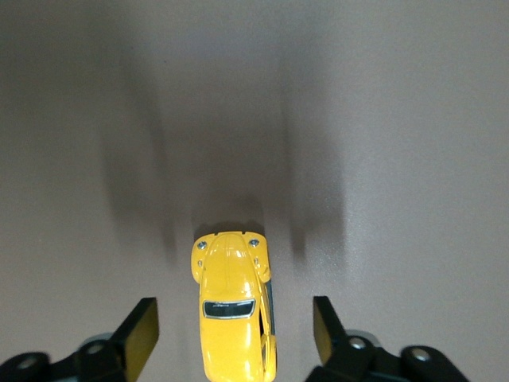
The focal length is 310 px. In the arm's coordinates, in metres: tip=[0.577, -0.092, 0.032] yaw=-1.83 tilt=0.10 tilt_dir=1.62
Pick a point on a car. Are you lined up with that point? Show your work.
Car: at (233, 309)
Where the gripper would land: (236, 304)
Error right in the picture: about -0.001 m
Error up in the picture: about -0.001 m
Picture right, in the arm's axes = (cos(yaw), sin(yaw)) = (cos(-1.83), sin(-1.83)) = (-0.256, -0.967)
Picture up, in the arm's axes = (-sin(yaw), cos(yaw)) = (0.967, -0.256)
Move = error right * picture right + error up * picture up = -0.001 * (-0.256, -0.967) + (-0.001) * (0.967, -0.256) = (-0.001, 0.001) m
Goal = tip + move = (0.577, -0.092) + (-0.001, 0.001) = (0.576, -0.091) m
Distance to move = sqrt((-0.001)^2 + 0.001^2) = 0.001 m
Lined up (within 0.02 m)? 0.001 < 0.02, so yes
